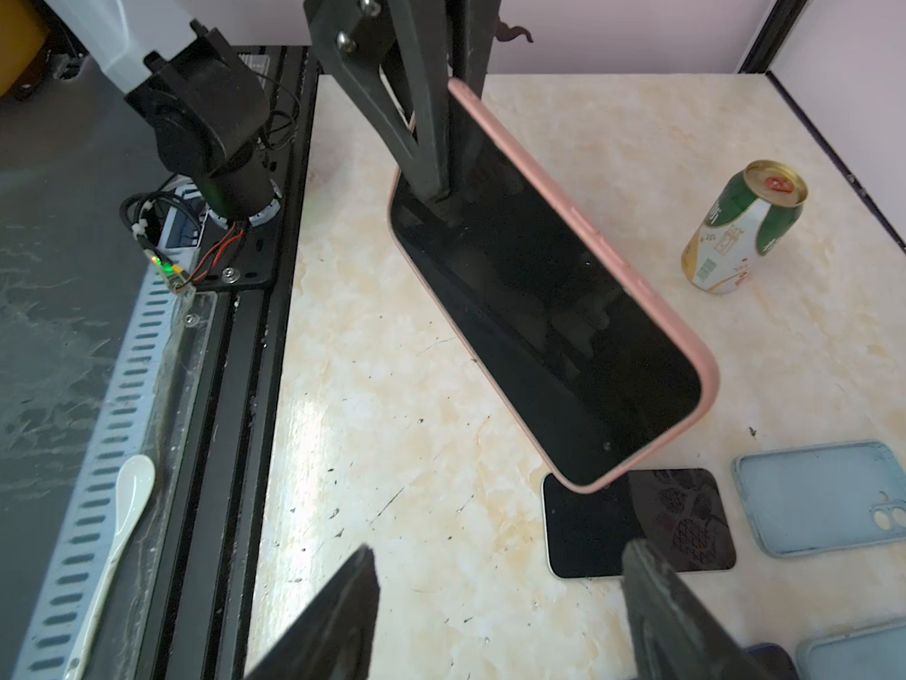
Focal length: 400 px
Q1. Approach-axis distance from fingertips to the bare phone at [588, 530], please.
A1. 14.9 cm

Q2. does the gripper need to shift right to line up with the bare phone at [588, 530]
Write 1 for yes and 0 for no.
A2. 1

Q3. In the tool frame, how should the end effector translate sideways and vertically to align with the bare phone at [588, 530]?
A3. right 6.3 cm, then down 16.7 cm

